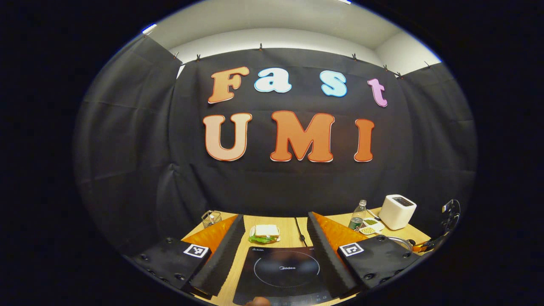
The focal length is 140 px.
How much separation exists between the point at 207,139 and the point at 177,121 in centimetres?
27.2

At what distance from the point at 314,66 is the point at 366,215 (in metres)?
1.073

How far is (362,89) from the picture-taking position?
24.36 inches

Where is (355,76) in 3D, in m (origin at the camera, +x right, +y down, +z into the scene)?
(0.551, -0.573, 0.612)

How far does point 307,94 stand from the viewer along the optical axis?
663 millimetres

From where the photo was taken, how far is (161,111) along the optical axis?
589 mm

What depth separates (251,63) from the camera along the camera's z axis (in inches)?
26.76

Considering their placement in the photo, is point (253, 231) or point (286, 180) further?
point (286, 180)

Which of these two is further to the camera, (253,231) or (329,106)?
(329,106)

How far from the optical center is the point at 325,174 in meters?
0.688

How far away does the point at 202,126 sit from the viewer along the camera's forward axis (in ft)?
2.429

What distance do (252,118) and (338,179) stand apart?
608 mm

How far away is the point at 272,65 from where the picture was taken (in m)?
0.669

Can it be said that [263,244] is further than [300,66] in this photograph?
No

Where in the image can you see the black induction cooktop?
[282, 274]

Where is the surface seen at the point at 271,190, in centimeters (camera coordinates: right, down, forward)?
(0.2, 22.9, 72.5)

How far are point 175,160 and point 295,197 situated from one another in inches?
29.96

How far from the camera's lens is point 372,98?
2.017 ft
